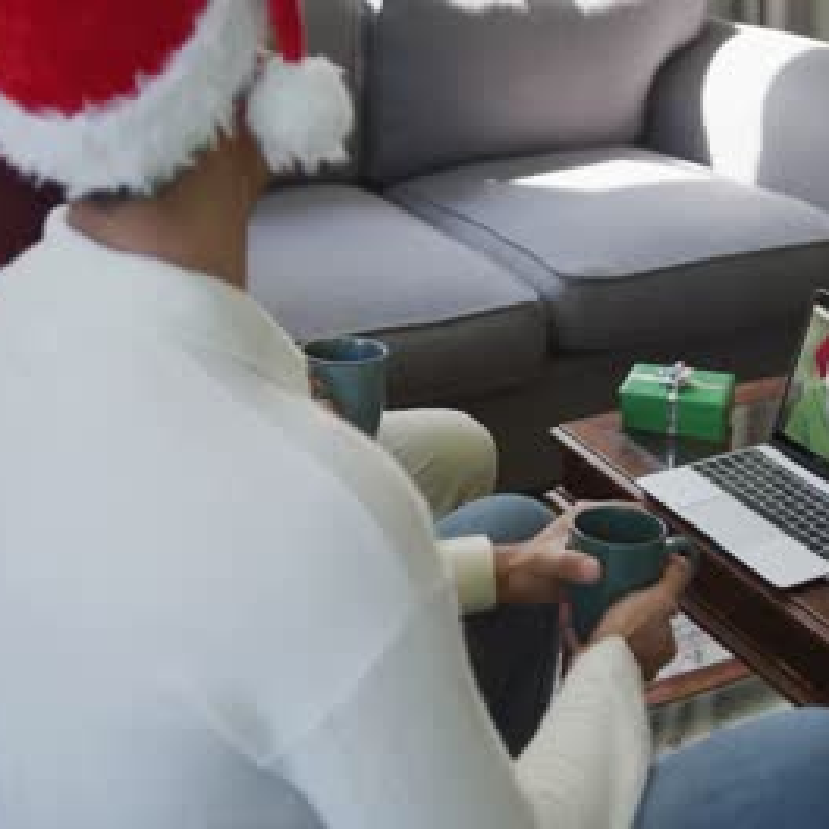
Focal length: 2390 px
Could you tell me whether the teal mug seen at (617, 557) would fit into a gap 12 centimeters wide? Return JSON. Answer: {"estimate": true}
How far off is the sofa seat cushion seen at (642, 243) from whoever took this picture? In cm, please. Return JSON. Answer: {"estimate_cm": 365.2}
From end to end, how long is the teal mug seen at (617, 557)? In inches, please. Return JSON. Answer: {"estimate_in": 5.2}
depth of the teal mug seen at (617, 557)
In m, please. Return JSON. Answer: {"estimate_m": 2.248}
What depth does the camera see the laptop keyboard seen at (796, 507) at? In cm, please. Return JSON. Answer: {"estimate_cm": 272.6}
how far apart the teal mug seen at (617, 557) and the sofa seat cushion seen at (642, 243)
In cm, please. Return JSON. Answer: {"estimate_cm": 145.9}
